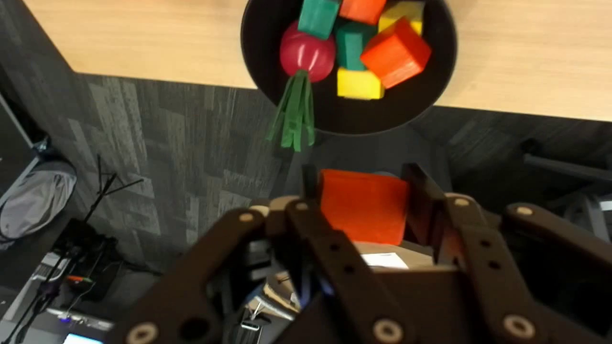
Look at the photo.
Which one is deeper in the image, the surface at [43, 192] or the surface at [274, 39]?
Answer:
surface at [43, 192]
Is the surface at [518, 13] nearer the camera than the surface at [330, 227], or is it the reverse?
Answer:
surface at [330, 227]
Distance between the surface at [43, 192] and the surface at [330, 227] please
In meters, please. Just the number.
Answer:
2.79
